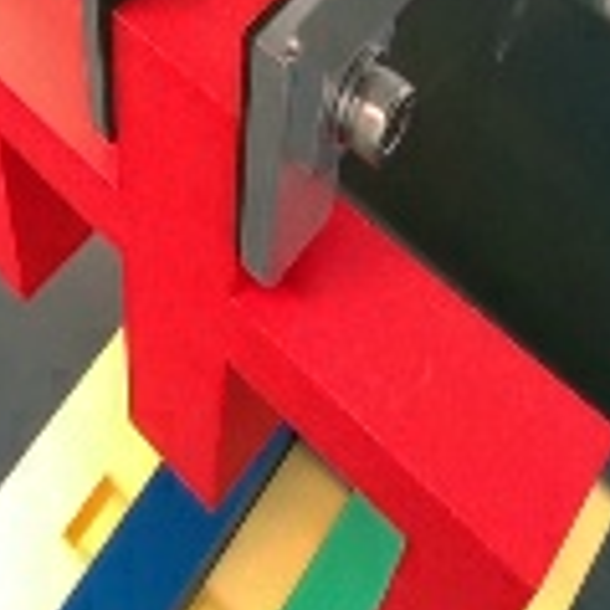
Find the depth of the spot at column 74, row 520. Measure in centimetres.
Roughly 37.6 centimetres from the viewpoint.
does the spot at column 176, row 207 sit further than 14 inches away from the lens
nope
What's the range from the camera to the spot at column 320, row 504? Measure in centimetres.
It's roughly 39.0 centimetres from the lens.
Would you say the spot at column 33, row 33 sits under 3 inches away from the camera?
nope
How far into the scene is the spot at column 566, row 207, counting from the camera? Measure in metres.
Its depth is about 0.412 metres.
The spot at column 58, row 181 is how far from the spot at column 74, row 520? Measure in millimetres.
That's roughly 230 millimetres.
